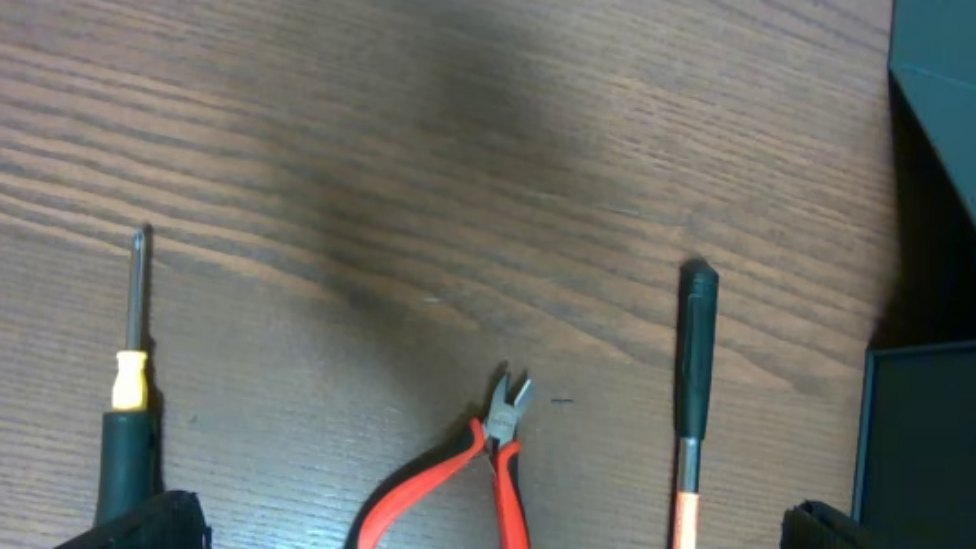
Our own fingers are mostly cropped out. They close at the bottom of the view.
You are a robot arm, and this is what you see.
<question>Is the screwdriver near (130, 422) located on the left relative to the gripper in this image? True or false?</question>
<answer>true</answer>
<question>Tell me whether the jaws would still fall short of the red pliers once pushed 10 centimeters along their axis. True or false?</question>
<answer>true</answer>
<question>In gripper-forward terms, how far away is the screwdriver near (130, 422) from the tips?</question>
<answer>11.4 centimeters</answer>
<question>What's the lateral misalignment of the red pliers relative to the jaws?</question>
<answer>0.3 centimeters left</answer>
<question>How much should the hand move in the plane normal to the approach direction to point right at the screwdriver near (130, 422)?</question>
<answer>14.0 centimeters left; 6.2 centimeters down</answer>
